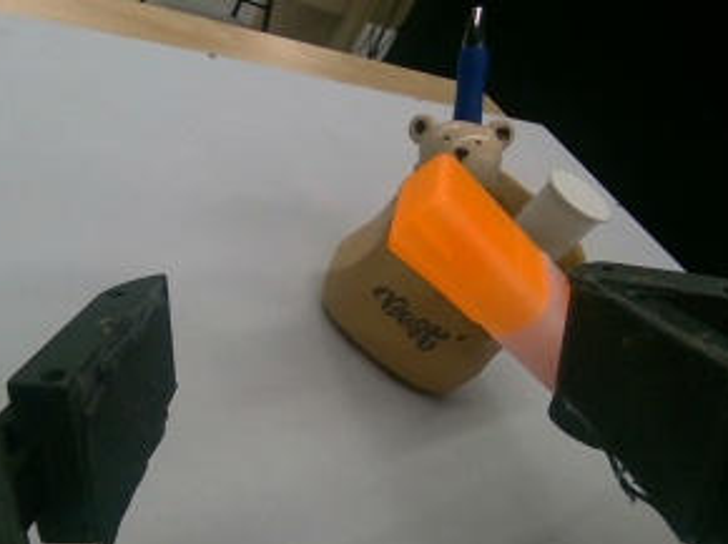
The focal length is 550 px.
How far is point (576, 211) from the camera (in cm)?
19.5
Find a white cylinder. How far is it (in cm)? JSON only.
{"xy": [566, 211], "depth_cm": 19.5}
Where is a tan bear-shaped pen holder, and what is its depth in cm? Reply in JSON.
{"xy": [407, 322], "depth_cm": 21.5}
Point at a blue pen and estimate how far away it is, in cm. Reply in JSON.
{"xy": [470, 76], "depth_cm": 21.3}
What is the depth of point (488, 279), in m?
0.115
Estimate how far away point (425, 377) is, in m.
0.229
